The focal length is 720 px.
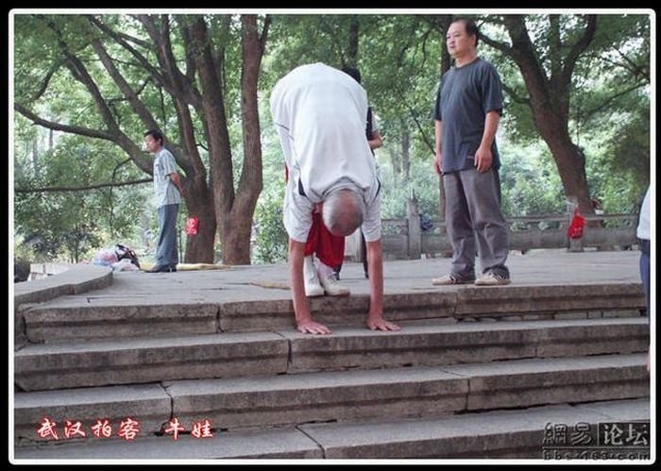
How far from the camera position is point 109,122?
14117mm

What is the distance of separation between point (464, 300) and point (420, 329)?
0.45m

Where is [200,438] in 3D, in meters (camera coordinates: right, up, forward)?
(-0.56, -0.87, 3.10)

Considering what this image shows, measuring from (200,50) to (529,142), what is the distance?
9.09 metres

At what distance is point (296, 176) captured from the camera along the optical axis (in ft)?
12.3

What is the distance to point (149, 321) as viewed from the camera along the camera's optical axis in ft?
12.0

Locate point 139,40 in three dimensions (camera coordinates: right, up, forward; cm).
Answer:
(-373, 381, 1411)

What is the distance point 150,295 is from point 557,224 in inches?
483

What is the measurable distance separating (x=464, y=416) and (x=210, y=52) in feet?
33.1

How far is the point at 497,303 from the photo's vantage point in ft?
14.0

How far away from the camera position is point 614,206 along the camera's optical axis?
73.8ft

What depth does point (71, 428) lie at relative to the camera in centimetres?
300

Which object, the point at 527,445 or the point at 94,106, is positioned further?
the point at 94,106

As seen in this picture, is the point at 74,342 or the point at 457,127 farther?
the point at 457,127

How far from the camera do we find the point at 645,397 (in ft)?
12.3

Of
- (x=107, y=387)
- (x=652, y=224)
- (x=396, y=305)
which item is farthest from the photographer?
(x=396, y=305)

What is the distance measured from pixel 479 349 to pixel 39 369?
7.14ft

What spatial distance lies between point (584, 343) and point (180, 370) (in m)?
2.22

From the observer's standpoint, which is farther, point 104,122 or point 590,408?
point 104,122

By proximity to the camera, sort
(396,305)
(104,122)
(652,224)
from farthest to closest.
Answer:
1. (104,122)
2. (396,305)
3. (652,224)

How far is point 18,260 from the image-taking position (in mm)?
16328

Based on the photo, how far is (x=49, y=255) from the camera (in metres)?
17.4

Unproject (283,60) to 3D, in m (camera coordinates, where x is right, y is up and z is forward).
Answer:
(-0.96, 3.58, 14.84)
